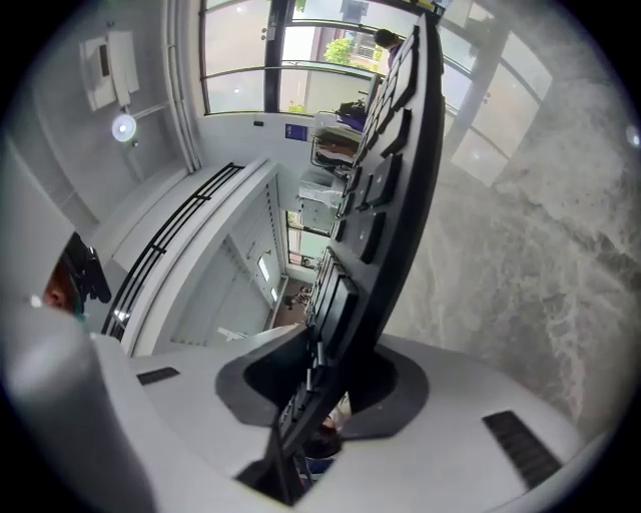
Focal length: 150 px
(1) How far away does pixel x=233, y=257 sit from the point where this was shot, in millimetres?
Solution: Pixel x=233, y=257 sits about 2976 millimetres away.
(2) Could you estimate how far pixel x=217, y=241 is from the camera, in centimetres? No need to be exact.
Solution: The depth is 199 centimetres.
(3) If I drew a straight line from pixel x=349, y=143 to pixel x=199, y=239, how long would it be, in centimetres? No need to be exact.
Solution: Estimated: 269 centimetres.
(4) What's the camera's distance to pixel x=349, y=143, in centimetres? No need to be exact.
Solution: It's roughly 215 centimetres from the lens.
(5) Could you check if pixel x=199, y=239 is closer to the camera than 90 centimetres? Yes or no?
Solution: no
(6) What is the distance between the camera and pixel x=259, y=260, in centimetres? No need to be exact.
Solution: That's 357 centimetres.
